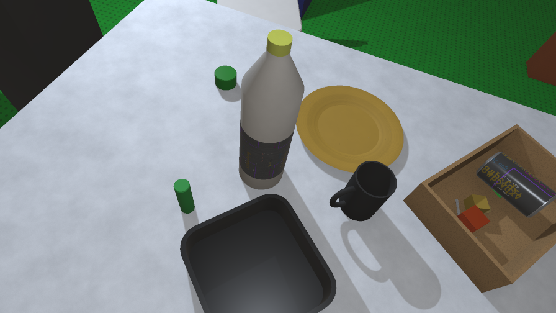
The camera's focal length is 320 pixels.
Is the spot at pixel column 25, row 95 further back in the scene than the spot at pixel column 80, row 264?
[A] No
[B] Yes
[B] Yes
Give an estimate of the distance between the can at column 515, row 184 and the spot at pixel column 311, row 113.
[A] 71 cm
[B] 42 cm
[C] 24 cm
[D] 121 cm
[B] 42 cm
How far does the camera sit from the spot at pixel column 460, row 255?
[A] 57 cm
[B] 204 cm
[C] 108 cm
[A] 57 cm
For the log: distance between the bin at column 257, row 261 and the plate at column 349, row 127?
[A] 146 cm
[B] 36 cm
[C] 92 cm
[D] 57 cm
[B] 36 cm
